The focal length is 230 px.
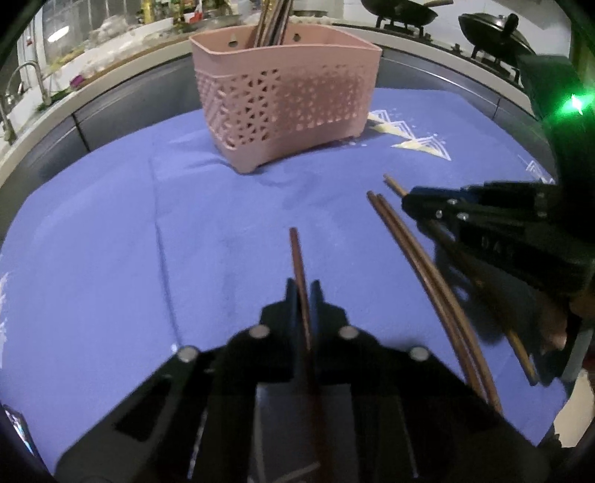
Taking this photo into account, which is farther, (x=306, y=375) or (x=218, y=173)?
(x=218, y=173)

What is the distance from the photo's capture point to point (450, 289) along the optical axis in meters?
0.12

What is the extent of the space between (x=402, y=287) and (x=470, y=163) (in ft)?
0.72

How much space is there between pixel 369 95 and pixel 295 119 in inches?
3.56

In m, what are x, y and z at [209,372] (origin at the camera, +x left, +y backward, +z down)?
(0.031, -0.063, 0.046)

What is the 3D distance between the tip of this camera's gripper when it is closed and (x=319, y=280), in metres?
0.01

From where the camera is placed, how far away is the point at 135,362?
9.3cm

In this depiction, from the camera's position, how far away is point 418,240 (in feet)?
0.51

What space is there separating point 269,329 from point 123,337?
105 millimetres

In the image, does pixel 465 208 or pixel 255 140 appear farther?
pixel 255 140

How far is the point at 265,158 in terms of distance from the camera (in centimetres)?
18.6

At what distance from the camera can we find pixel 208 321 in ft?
0.38

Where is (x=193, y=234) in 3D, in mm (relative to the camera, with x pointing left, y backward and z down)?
(75, -148, 0)

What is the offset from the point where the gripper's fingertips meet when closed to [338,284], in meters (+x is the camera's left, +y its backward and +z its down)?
(-0.022, -0.003, -0.006)

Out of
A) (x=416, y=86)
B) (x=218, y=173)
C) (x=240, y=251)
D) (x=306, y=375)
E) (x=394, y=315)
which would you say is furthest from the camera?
(x=416, y=86)

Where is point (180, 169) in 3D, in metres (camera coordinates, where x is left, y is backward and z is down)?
(0.113, -0.188, -0.061)

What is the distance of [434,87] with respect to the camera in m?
0.47

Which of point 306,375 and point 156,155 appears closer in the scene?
point 306,375

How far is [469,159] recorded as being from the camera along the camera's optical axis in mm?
232

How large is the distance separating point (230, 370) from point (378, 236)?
5.02 inches

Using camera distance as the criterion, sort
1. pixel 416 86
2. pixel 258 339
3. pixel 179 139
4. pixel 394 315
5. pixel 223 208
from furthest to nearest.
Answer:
pixel 416 86 → pixel 179 139 → pixel 223 208 → pixel 394 315 → pixel 258 339

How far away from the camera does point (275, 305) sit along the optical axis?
9.9 cm

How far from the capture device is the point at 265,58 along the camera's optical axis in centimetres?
11.7

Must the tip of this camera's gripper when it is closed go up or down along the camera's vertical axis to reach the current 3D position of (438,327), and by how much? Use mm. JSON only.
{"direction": "down", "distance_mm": 23}

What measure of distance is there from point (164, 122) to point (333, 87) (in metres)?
0.26

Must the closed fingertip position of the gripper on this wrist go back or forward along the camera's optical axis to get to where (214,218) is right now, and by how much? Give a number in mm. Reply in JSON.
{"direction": "forward", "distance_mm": 26}

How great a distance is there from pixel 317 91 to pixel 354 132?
0.08m
